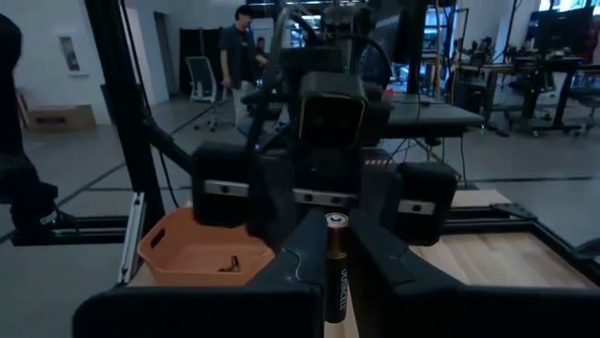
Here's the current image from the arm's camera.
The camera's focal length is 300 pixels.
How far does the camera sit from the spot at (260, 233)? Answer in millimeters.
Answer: 213 millimeters.
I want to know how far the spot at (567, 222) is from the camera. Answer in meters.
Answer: 2.043 meters.
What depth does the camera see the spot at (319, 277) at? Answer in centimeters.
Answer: 6.2 centimeters.
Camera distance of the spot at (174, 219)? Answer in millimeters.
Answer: 527 millimeters.
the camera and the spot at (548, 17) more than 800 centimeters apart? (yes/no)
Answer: No.
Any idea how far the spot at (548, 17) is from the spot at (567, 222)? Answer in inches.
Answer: 110.4 inches.
